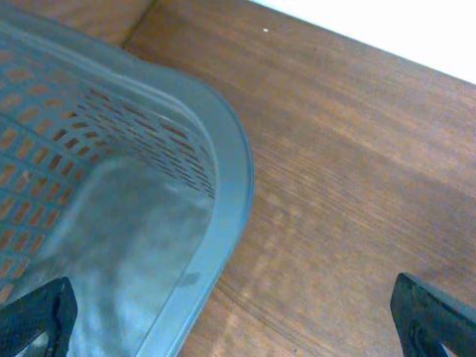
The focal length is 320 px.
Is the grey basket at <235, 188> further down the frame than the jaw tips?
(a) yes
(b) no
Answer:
b
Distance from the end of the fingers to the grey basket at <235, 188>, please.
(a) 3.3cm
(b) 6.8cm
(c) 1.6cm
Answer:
b
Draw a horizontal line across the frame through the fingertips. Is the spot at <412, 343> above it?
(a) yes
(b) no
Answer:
b
